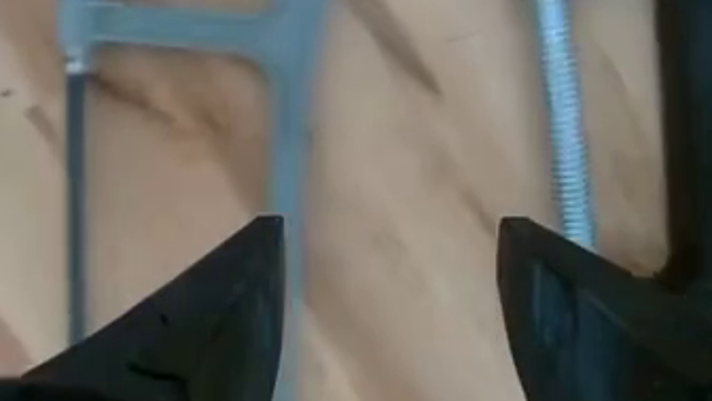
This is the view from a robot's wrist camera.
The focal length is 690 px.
<question>find the forward offset of the hacksaw located at (x=261, y=13) from the fingertips along the gripper's axis
A) 11.6 cm
B) 21.0 cm</question>
<answer>A</answer>
<question>What lateral correction lines the TCP up with the hacksaw located at (x=261, y=13)?
A) 3.2 cm left
B) 3.2 cm right</question>
<answer>A</answer>
<question>by how far is the hacksaw located at (x=261, y=13) above or below the gripper axis in the wrist cam image
Measure in cm.</question>
<answer>1.2 cm up</answer>
